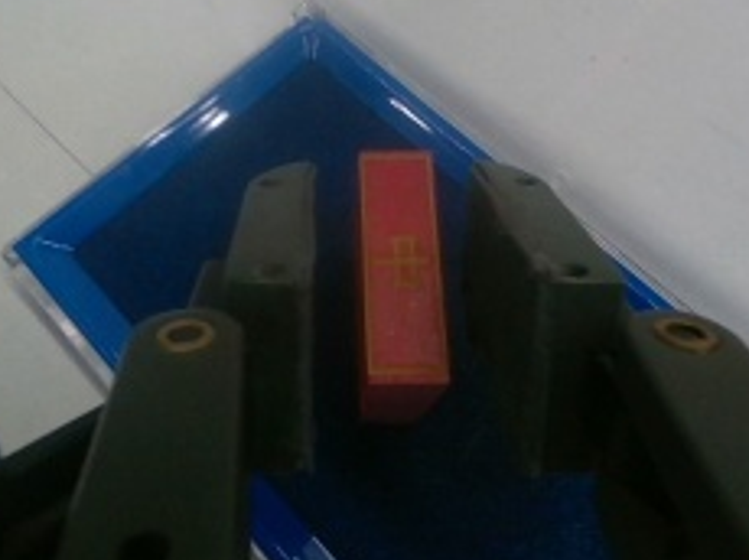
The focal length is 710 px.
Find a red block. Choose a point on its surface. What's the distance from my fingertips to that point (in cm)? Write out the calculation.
Where the fingertips would meet: at (382, 236), depth ~ 11.2 cm
Red block: at (402, 281), depth ~ 9.1 cm
Ahead = object depth - fingertip depth = 9.1 - 11.2 = -2.1 cm
Right of the fingertips ~ 0.1 cm
Down from the fingertips ~ 0.4 cm
Total distance = sqrt(ahead**2 + right**2 + down**2) = sqrt((-2.1)**2 + 0.1**2 + 0.4**2) = 2.1 cm
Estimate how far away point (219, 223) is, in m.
0.141
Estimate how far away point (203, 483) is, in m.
0.053
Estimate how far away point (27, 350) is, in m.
0.145
